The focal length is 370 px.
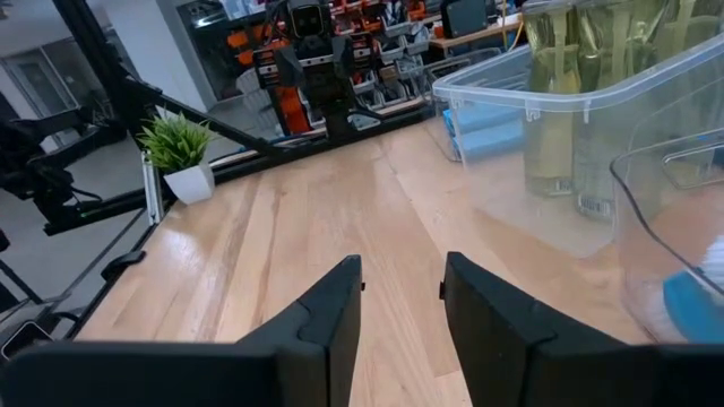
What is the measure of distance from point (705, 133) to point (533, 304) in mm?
391

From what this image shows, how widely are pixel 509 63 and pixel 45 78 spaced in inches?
192.38

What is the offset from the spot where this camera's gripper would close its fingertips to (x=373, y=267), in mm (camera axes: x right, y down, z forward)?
(-1, 41, 237)

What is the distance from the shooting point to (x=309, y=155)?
2.247ft

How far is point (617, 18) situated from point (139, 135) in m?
0.726

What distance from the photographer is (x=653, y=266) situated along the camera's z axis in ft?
0.873

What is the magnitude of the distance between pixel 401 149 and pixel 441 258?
0.288m

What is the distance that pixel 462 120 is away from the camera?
13.91 inches

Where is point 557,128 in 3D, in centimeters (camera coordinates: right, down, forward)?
(14.5, -5.7, 27.1)

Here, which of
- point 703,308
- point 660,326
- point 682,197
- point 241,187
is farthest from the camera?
point 241,187

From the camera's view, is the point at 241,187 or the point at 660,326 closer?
the point at 660,326

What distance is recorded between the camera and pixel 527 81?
0.391 meters

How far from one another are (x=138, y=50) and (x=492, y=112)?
505.4 cm

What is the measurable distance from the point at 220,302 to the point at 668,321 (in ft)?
1.181

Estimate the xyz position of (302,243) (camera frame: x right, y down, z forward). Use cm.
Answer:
(-6.9, 4.4, 41.2)

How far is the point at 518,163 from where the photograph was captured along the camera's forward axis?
1.045 ft

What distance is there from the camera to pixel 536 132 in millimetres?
287

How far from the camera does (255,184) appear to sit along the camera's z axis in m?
0.616

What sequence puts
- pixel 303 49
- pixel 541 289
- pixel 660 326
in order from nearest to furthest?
pixel 660 326
pixel 541 289
pixel 303 49

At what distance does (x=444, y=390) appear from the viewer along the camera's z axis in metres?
0.228

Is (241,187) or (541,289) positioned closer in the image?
(541,289)

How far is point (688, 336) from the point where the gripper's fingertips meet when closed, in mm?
211

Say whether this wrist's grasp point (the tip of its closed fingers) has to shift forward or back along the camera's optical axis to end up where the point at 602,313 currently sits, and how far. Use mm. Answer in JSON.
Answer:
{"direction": "forward", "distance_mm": 136}

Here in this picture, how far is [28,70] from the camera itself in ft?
11.841

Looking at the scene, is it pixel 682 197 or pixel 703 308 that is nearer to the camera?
pixel 703 308

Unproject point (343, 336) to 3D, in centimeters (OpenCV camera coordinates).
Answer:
(-0.4, 2.6, 7.1)

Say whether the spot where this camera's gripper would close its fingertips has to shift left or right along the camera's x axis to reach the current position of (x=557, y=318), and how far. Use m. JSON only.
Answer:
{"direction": "right", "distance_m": 0.025}
